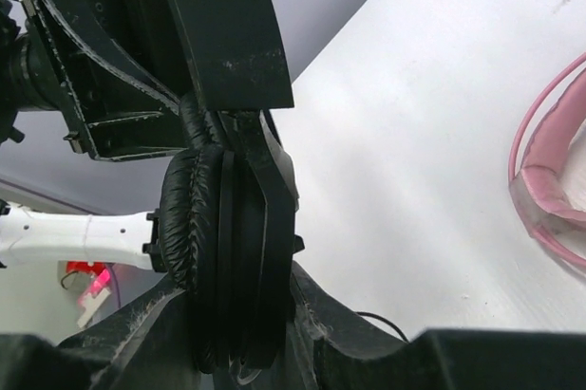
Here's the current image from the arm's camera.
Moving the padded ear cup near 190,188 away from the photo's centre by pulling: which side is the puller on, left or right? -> left
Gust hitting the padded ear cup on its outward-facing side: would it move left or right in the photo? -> right
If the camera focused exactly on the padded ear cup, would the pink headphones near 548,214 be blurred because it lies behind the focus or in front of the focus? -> behind the focus
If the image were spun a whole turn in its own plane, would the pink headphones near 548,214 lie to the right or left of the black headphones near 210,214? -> right
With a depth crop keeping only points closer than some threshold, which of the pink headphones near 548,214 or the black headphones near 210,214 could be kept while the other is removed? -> the black headphones
